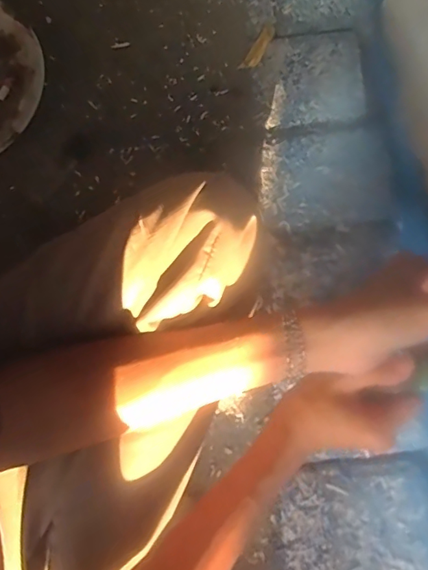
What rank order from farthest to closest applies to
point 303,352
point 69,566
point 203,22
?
point 203,22, point 69,566, point 303,352

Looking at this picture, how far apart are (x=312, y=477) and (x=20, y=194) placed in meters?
0.395

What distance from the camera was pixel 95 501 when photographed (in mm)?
390

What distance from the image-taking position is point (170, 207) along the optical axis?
1.109 feet

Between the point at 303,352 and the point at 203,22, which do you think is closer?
the point at 303,352

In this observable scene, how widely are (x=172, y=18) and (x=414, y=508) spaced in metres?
0.532

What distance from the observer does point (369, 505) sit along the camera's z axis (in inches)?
19.19

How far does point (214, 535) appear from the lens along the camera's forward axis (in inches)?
15.13

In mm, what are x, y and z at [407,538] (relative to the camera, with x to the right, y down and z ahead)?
(175, 218, 484)

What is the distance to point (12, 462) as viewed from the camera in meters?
0.348

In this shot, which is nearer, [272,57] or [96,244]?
[96,244]

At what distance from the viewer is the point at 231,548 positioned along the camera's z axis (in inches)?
15.20

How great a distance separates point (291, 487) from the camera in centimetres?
49.6

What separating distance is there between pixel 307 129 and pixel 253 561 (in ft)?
1.329

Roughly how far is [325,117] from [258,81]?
0.081 metres

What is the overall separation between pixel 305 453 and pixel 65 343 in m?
0.197

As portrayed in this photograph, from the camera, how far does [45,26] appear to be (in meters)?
0.477

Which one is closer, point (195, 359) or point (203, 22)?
point (195, 359)

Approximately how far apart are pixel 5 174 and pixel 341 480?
43.6 cm

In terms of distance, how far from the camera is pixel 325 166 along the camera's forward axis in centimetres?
47.6

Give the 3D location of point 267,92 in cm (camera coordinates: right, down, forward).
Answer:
(5.7, -20.5, 47.7)

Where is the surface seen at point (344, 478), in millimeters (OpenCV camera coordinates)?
(123, 172, 492)

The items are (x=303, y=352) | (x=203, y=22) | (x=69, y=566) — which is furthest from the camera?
(x=203, y=22)
